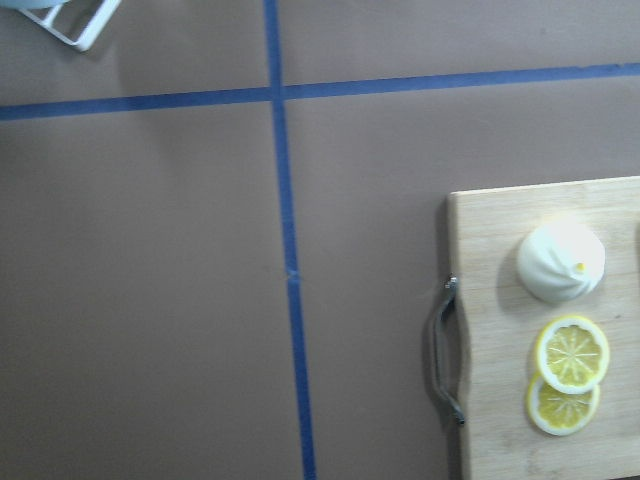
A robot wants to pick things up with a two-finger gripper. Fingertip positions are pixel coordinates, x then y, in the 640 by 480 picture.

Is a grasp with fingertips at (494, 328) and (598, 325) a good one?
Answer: No

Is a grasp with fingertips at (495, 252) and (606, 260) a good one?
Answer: Yes

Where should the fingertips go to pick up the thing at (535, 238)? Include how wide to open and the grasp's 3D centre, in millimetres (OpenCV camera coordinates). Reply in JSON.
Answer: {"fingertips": [[541, 315], [561, 207]], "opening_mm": 78, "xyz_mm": [164, 13, 331]}

